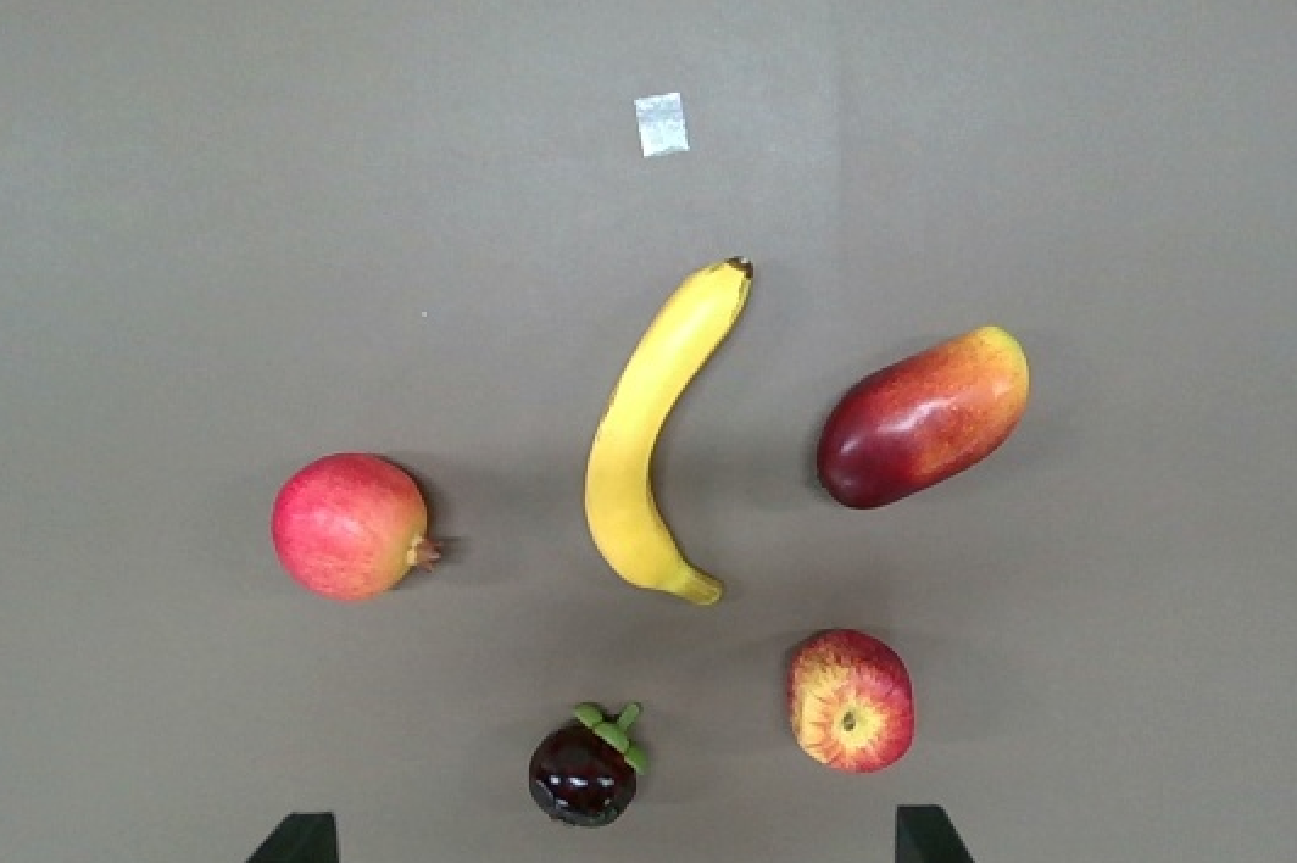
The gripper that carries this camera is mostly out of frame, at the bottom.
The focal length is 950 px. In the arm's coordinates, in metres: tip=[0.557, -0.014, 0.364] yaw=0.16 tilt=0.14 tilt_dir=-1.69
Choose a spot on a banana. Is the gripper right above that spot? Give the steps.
Banana: at (644, 435)
Going straight down, the gripper lands at: (690, 436)
Gap right in the picture ≈ -0.023 m
Gap up in the picture ≈ 0.007 m
Picture right, in the arm's axes = (cos(yaw), sin(yaw)) = (cos(0.16), sin(0.16)) = (0.987, 0.159)
Picture up, in the arm's axes = (-sin(yaw), cos(yaw)) = (-0.159, 0.987)
Move = gap right × picture right + gap up × picture up = -0.023 × (0.987, 0.159) + 0.007 × (-0.159, 0.987) = (-0.024, 0.003) m
Goal = tip + move = (0.557, -0.014) + (-0.024, 0.003) = (0.533, -0.011) m
Length of the move = √((-0.024)² + 0.003²) = 0.024 m
Lined up (within 0.02 m)? 0.024 ≥ 0.02, so no
